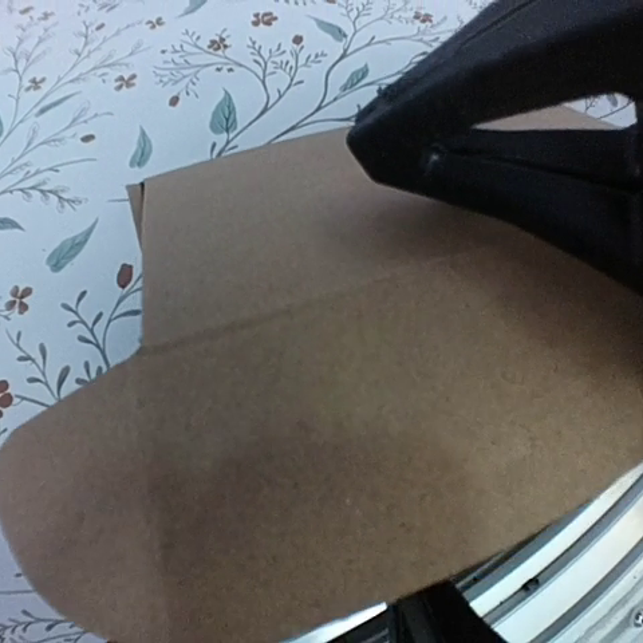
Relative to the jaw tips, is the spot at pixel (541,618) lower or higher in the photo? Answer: lower
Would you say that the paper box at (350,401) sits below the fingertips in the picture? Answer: no
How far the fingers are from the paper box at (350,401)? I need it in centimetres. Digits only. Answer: 5.0
